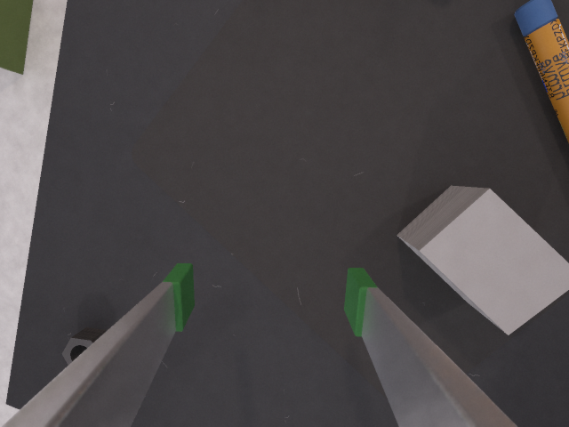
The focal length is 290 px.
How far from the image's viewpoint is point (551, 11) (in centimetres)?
13.8

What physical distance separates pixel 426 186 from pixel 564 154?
2.70 inches

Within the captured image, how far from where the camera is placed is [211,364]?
19.1cm

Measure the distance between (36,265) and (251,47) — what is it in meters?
0.207

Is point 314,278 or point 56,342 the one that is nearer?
point 314,278

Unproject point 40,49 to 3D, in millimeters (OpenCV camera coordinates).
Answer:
(-977, -655, 1092)

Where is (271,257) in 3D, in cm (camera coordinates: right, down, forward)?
(-0.8, 2.7, 17.8)

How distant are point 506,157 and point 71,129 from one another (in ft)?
0.848

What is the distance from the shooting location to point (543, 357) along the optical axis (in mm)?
172

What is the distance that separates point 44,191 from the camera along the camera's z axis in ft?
0.609

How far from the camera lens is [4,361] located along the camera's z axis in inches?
51.39

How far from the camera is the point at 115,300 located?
0.628ft

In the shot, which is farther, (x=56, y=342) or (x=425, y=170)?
(x=56, y=342)

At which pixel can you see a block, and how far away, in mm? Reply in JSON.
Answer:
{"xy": [489, 255], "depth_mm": 133}

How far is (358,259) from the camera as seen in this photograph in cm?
17.3

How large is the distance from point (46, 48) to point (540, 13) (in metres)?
1.537

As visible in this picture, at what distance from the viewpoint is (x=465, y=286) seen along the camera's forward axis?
0.444 ft
